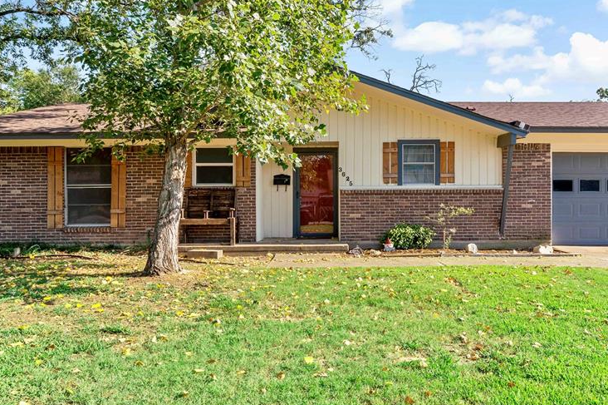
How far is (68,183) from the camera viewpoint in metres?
11.0

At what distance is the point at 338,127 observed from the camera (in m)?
10.4

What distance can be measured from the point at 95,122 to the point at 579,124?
10525mm

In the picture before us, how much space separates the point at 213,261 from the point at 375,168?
14.5 ft

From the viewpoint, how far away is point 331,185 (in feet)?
37.0

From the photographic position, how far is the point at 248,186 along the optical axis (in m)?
10.5

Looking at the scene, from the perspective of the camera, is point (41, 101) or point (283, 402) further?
point (41, 101)

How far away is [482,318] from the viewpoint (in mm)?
4636

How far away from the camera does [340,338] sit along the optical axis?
4131 millimetres

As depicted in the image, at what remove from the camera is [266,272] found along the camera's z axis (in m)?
7.47

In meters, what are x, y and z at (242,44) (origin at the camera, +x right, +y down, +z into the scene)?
(-0.77, -1.98, 5.40)

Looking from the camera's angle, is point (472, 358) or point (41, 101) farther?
point (41, 101)

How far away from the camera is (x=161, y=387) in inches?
127

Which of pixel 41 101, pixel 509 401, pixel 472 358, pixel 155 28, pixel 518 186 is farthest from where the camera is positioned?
pixel 41 101

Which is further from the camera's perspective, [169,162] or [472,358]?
[169,162]

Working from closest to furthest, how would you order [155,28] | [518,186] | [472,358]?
[472,358] < [155,28] < [518,186]

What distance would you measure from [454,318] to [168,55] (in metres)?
5.00

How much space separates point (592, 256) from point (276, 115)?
24.9 ft

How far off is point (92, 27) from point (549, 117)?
10676mm

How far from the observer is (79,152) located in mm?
10933

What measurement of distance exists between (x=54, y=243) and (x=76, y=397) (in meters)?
8.89

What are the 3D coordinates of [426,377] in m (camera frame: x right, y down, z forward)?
(0.96, 1.36, 3.27)

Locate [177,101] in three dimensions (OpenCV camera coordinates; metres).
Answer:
(-1.72, -1.38, 5.95)
